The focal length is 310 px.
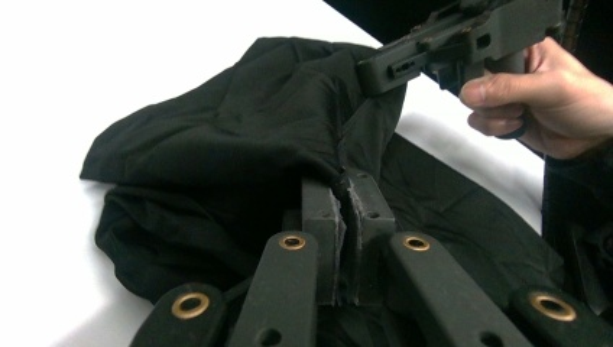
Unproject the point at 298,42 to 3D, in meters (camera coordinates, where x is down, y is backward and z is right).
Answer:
(-0.090, -0.215, -0.006)

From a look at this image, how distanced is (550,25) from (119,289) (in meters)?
0.274

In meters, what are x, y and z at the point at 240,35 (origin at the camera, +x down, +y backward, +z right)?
(-0.122, -0.277, -0.058)

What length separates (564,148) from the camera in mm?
243

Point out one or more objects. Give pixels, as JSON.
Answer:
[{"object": "black cloth", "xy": [232, 136]}]

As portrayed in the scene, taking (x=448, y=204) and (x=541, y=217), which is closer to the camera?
(x=448, y=204)

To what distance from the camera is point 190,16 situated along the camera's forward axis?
10.34 inches

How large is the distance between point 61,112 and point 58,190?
0.045 metres

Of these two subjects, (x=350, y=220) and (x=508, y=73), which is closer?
(x=350, y=220)

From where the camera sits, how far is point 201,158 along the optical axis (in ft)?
0.372

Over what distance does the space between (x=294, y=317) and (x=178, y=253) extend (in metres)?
0.084

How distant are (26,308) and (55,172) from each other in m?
0.057

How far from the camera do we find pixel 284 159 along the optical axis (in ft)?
0.363

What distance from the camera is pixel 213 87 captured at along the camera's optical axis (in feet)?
0.620

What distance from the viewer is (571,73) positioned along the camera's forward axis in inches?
8.29

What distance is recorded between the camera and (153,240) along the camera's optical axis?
0.119m

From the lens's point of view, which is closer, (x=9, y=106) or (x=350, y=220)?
(x=350, y=220)

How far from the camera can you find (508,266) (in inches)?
8.35
